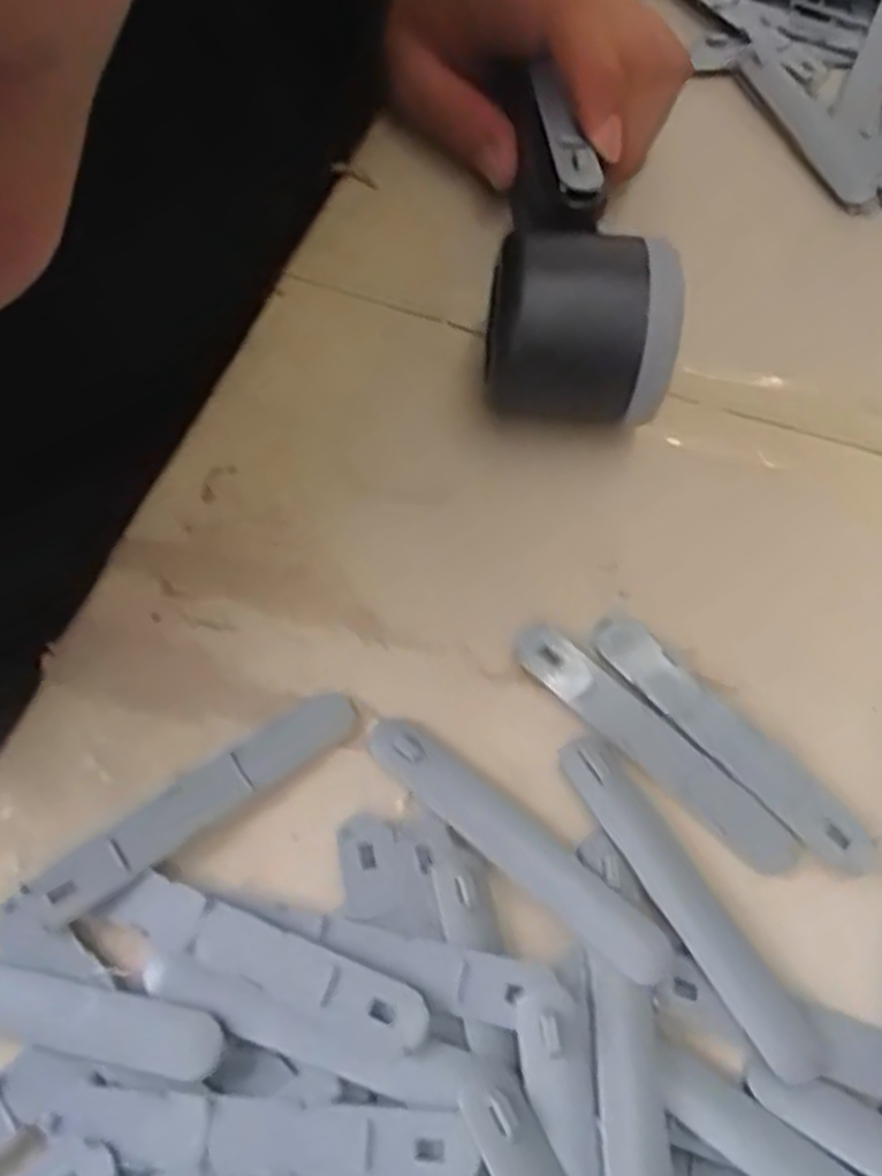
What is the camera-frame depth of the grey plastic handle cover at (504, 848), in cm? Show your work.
Edge pixels: (376, 722), (667, 973)
Physical size parallel to the image plane ≈ 10.1 cm
Size in pixels = √((667 − 376)² + (973 − 722)²) = 384 px
Focal length ≈ 860 px
Distance from the camera = focal length × physical size / size in pixels = 860 × 10.1 / 384 = 22.6 cm
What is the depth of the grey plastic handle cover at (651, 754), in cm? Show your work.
Edge pixels: (522, 631), (794, 867)
Physical size parallel to the image plane ≈ 10.2 cm
Size in pixels = √((794 − 522)² + (867 − 631)²) = 360 px
Distance from the camera = focal length × physical size / size in pixels = 860 × 10.2 / 360 = 24.4 cm
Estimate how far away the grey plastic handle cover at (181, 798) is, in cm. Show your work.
Edge pixels: (4, 917), (338, 695)
Physical size parallel to the image plane ≈ 10.5 cm
Size in pixels = √((338 − 4)² + (917 − 695)²) = 401 px
Distance from the camera = focal length × physical size / size in pixels = 860 × 10.5 / 401 = 22.5 cm
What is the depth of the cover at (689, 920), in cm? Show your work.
Edge pixels: (574, 739), (815, 1079)
Physical size parallel to the image plane ≈ 10.7 cm
Size in pixels = √((815 − 574)² + (1079 − 739)²) = 417 px
Distance from the camera = focal length × physical size / size in pixels = 860 × 10.7 / 417 = 22.1 cm
